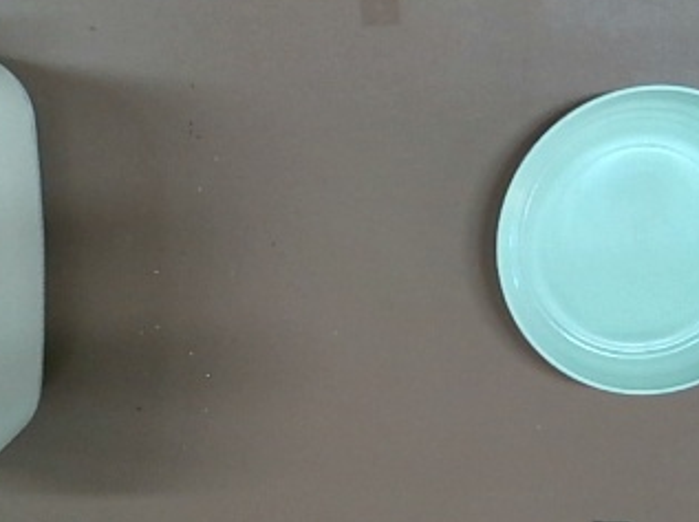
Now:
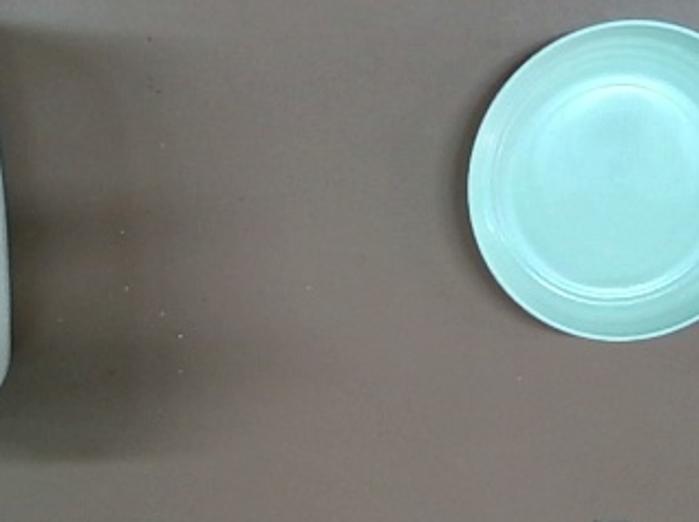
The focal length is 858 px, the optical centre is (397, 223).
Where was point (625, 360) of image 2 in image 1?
[642, 412]
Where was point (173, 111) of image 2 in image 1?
[211, 156]
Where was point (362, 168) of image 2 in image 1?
[393, 217]
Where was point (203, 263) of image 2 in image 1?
[234, 305]
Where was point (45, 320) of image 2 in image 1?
[76, 356]
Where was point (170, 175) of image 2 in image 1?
[206, 218]
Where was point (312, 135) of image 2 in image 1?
[345, 184]
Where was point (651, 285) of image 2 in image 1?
[670, 340]
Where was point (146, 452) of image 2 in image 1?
[169, 489]
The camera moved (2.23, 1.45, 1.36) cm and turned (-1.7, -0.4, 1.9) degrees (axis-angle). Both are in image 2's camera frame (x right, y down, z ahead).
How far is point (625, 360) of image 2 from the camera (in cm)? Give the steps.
In image 1: (642, 412)
Lens distortion: small
Corrected for the turn = (642, 412) rotated by (1.7, 0.4, -1.9) degrees = (653, 378)
Shift in x = 653 - 625 = 28 px
Pixels from centre = 653 - 397 = 256 px
Depth = (focal length × move right - pixels from centre × move ahead) / shift = (858 × 2.23 - 256 × 1.36) / 28 = (1913.34 - 348.16) / 28 = 1565.18 / 28 = 55.9 cm
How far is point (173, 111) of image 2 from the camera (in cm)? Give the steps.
In image 1: (211, 156)
Lens distortion: small
Corrected for the turn = (211, 156) rotated by (1.7, 0.4, -1.9) degrees = (214, 137)
Shift in x = 214 - 173 = 41 px
Pixels from centre = 214 - 397 = -183 px
Depth = (focal length × move right - pixels from centre × move ahead) / shift = (858 × 2.23 - (-183) × 1.36) / 41 = (1913.34 - (-248.88)) / 41 = 2162.22 / 41 = 52.7 cm
